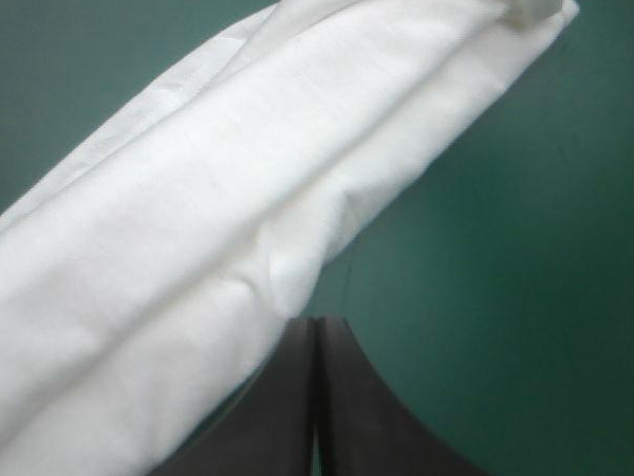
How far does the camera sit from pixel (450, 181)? 26.6 centimetres
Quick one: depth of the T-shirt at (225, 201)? 22.3 centimetres
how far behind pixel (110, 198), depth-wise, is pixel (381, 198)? 4.0 centimetres
